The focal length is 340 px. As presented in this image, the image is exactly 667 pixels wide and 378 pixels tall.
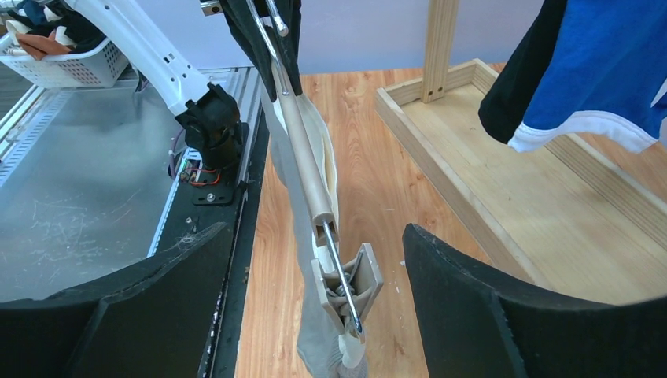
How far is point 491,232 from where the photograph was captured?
0.453 meters

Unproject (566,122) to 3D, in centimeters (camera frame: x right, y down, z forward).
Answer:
(16.5, -4.5, 23.4)

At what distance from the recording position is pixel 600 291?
1.427 ft

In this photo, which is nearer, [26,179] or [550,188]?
[550,188]

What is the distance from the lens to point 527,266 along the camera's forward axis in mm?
416

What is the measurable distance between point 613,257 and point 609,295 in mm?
61

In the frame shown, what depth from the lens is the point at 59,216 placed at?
579 millimetres

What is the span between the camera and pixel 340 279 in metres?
0.146

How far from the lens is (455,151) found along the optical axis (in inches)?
23.66

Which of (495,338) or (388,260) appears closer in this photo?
(495,338)

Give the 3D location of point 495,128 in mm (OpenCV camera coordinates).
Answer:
(130, -46, 266)

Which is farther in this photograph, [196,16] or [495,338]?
[196,16]

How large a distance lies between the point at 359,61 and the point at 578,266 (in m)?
0.590

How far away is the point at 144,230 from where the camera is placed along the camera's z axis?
0.548m

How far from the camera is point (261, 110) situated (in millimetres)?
724

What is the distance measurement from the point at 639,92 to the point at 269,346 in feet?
1.457

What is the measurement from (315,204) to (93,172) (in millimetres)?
657
